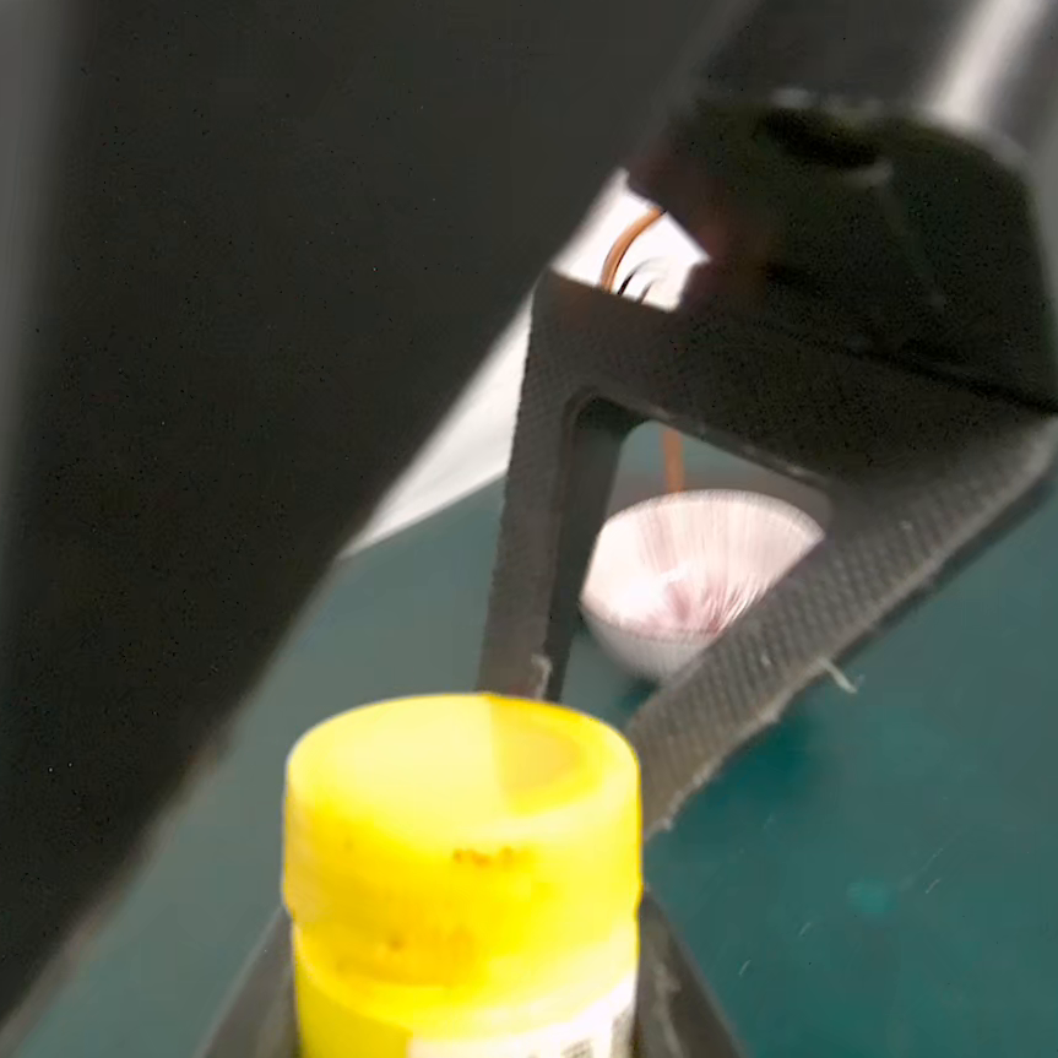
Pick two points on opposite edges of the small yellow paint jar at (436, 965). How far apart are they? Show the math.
Physical span ≈ 3.1 cm
Edges: (294, 965), (636, 965)
Span in the image = 636 - 294 = 342 px
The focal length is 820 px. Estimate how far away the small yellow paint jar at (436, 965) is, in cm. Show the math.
Depth = focal length · physical span / span in the image = 820 · 3.1 / 342 = 7.4 cm
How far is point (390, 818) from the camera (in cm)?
6.9
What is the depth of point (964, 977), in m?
0.251
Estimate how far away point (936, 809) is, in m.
0.303
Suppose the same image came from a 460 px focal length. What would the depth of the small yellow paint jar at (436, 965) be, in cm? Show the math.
Depth = focal length · physical span / span in the image = 460 · 3.1 / 342 = 4.2 cm
